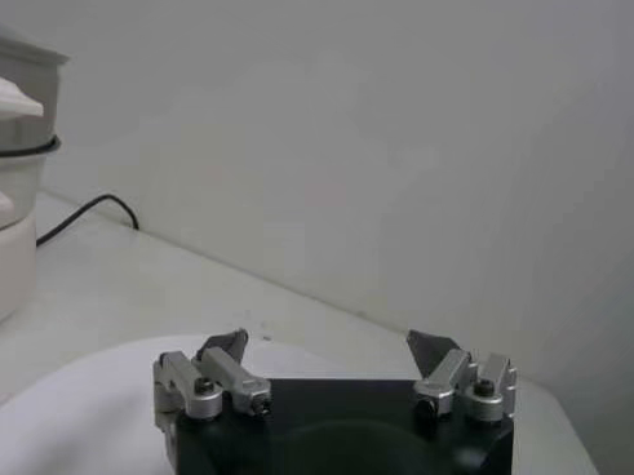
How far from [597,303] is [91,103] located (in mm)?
745

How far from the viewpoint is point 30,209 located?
1.142 feet

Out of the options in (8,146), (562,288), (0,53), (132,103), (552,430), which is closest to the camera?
(0,53)

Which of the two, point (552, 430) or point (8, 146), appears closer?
point (8, 146)

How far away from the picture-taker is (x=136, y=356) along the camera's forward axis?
32.0 cm

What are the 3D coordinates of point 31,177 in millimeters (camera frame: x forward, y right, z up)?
(320, -220, 46)

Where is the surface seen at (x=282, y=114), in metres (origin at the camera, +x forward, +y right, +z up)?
(0.556, -0.046, 0.162)

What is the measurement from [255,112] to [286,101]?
4.6 cm

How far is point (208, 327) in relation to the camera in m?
0.439

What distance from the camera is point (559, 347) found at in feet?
1.703

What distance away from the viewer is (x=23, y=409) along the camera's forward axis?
0.240 m

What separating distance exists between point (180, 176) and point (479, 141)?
0.407 meters

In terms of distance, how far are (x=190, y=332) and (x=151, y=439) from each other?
0.151 metres

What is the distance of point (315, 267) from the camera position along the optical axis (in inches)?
22.90

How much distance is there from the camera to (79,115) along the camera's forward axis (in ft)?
2.117

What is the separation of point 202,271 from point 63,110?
35.5cm

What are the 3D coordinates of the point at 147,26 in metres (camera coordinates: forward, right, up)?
(0.592, -0.240, 0.299)

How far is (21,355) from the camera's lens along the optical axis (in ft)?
1.040

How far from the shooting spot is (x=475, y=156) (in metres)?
0.501

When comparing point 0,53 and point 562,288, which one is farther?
point 562,288

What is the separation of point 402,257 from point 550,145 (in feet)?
0.698

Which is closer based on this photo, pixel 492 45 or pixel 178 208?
pixel 492 45

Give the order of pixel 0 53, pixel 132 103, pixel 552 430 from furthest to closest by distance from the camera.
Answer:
pixel 132 103 → pixel 552 430 → pixel 0 53
